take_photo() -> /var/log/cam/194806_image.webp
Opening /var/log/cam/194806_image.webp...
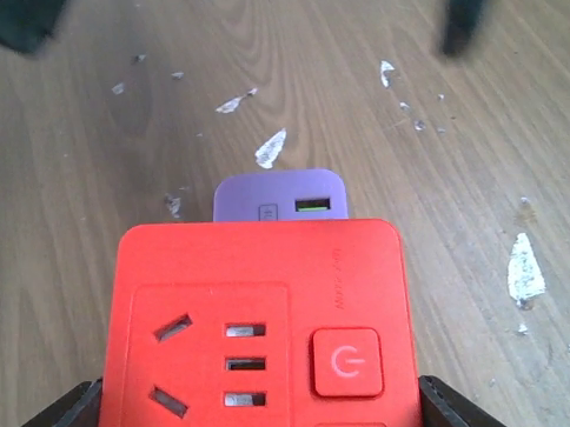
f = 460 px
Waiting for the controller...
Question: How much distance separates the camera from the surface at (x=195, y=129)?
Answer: About 22.6 cm.

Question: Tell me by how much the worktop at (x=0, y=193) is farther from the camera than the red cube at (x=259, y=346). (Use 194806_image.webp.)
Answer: Estimated 13.0 cm.

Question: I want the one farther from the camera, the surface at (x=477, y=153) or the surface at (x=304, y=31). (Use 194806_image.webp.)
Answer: The surface at (x=304, y=31).

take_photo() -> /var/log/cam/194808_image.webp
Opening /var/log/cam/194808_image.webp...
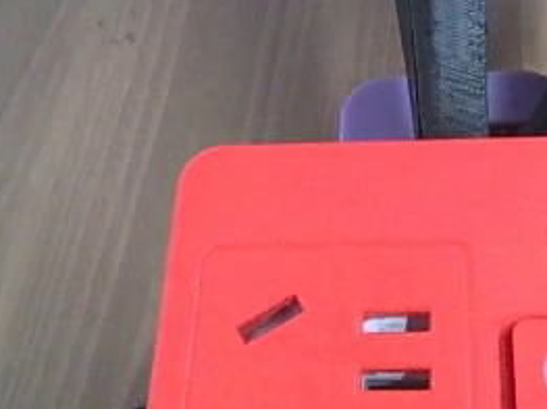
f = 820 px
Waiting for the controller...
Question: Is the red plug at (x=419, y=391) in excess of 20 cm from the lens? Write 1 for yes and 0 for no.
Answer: 0

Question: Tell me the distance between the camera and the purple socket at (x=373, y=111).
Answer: It's roughly 17.0 cm from the lens.

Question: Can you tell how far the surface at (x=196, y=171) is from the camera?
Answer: 10.2 cm.

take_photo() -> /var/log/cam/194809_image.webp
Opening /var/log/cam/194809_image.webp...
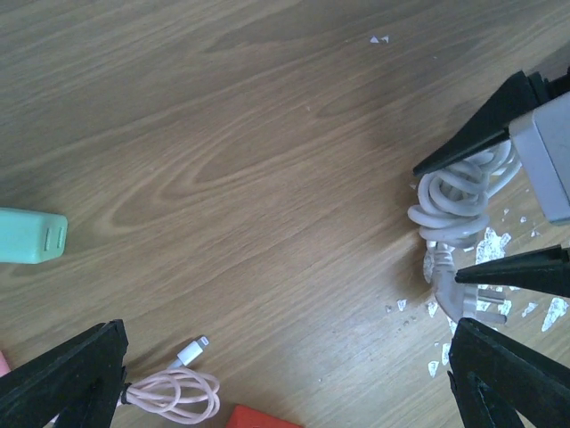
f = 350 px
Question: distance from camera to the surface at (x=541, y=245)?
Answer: Somewhere near 29.6 cm.

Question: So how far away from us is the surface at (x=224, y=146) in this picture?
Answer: 23.8 cm, roughly.

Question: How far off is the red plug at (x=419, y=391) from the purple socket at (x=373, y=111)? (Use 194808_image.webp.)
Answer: Somewhere around 9.3 cm.

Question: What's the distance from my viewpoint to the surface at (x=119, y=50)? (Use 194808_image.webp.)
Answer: 23.3 cm.

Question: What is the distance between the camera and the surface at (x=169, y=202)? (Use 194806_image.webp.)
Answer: About 20.7 cm.

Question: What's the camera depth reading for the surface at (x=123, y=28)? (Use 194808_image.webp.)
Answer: Roughly 23.7 cm from the viewpoint.

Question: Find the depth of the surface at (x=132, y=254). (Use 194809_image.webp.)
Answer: Its depth is about 22.5 cm.

